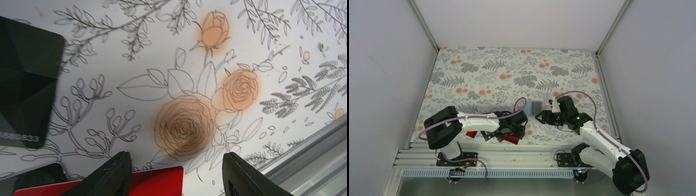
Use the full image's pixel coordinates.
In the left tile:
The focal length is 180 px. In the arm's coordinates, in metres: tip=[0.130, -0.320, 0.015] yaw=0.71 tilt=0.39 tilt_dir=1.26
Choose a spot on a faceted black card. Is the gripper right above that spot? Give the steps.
Faceted black card: at (26, 85)
Going straight down, the gripper lands at: (171, 151)
Offset right in the picture ≈ -0.065 m
Offset up in the picture ≈ 0.044 m
Picture right, in the arm's axes = (cos(yaw), sin(yaw)) = (cos(0.71), sin(0.71)) = (0.758, 0.652)
Picture up, in the arm's axes = (-sin(yaw), cos(yaw)) = (-0.652, 0.758)
Move = offset right × picture right + offset up × picture up = -0.065 × (0.758, 0.652) + 0.044 × (-0.652, 0.758) = (-0.078, -0.009) m
New position = tip + move = (0.130, -0.320) + (-0.078, -0.009) = (0.052, -0.329) m
Distance to move = √((-0.078)² + (-0.009)²) = 0.079 m
Lined up (within 0.02 m)? 0.079 ≥ 0.02, so no
